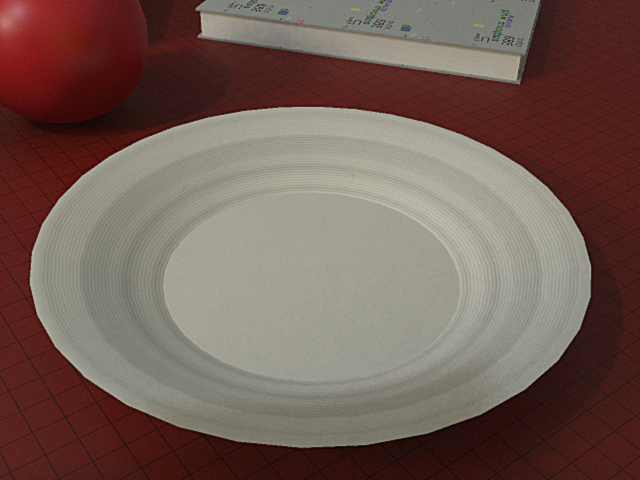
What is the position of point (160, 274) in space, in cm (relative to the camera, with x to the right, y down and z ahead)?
(-5.2, 1.1, 25.9)

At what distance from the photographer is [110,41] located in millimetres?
316

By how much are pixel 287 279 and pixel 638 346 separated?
0.11m

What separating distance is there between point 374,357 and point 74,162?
0.530 ft

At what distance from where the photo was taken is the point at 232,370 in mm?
224

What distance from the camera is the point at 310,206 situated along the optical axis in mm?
293

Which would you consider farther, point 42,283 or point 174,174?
point 174,174

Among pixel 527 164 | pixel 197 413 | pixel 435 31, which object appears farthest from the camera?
pixel 435 31

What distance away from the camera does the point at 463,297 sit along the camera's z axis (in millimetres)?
252

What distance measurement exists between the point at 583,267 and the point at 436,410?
0.07 metres

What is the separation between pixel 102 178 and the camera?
10.91 inches

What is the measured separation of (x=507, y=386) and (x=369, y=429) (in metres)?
0.04

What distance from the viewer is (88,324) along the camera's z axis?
22.2 centimetres

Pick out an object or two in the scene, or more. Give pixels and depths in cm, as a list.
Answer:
- plate (310, 277): 26.0 cm

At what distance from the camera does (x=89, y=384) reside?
22.6cm

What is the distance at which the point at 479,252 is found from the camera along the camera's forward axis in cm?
26.6

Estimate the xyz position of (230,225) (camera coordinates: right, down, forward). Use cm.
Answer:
(-3.2, -0.5, 28.3)

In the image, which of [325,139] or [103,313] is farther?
[325,139]
